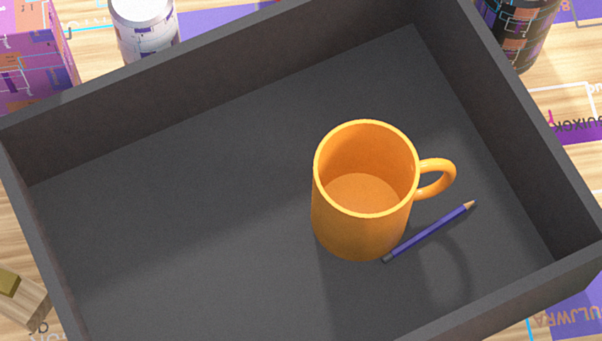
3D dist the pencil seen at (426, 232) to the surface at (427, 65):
16 centimeters.
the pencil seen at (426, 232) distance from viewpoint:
96 centimeters.
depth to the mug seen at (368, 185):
98 centimeters.
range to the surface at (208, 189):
98 centimeters.
